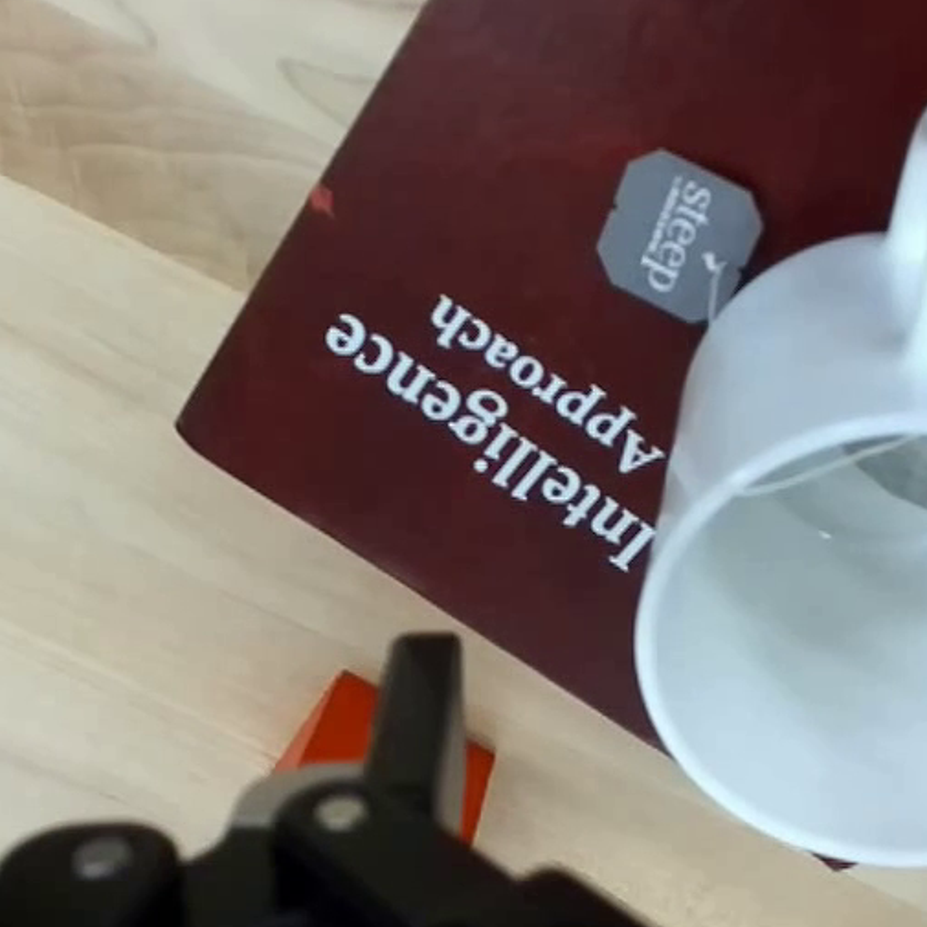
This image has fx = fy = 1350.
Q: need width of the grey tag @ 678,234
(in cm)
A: 2.7 cm
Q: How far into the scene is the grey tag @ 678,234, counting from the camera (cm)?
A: 25.5 cm
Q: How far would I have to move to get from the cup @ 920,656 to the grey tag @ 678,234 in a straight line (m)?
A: 0.091 m
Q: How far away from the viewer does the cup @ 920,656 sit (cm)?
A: 24.3 cm
